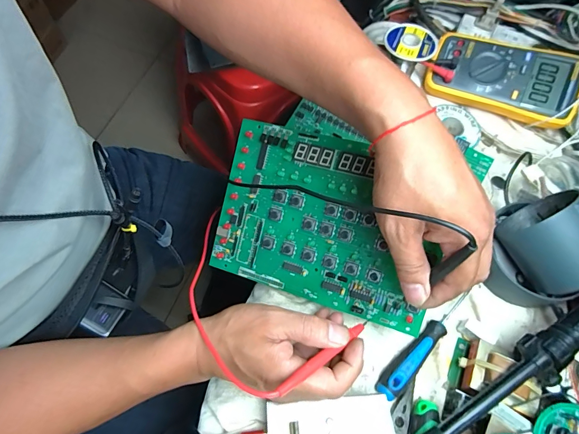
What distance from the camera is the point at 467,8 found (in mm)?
560

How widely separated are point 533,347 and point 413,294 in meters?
0.142

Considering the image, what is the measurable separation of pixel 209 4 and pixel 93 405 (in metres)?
0.329

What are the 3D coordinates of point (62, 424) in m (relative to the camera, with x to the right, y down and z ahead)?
(-0.181, 0.165, 0.280)

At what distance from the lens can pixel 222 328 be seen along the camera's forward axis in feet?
0.988

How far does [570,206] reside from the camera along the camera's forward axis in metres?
0.332

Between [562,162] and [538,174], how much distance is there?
62 millimetres

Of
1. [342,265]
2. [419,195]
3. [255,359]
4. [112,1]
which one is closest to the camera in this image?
[419,195]

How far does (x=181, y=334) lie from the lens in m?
0.308

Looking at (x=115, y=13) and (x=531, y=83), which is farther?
(x=115, y=13)

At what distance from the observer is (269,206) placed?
368 millimetres

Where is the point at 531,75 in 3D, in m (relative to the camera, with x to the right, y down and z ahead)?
(0.299, -0.176, 0.462)

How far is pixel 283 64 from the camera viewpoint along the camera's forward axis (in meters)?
0.276

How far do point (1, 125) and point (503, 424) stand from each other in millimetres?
443

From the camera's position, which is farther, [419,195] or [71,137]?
[71,137]

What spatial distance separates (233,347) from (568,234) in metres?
0.310

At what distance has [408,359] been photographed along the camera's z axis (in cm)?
34.9

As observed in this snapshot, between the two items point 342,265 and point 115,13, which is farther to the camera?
point 115,13

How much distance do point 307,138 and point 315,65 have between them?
0.324 feet

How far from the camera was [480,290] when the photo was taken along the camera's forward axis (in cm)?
40.0

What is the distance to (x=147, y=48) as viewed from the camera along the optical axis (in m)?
1.295

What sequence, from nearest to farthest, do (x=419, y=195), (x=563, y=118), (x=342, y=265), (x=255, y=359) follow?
(x=419, y=195) < (x=255, y=359) < (x=342, y=265) < (x=563, y=118)

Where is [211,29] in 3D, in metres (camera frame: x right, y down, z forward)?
(-0.062, -0.149, 0.285)
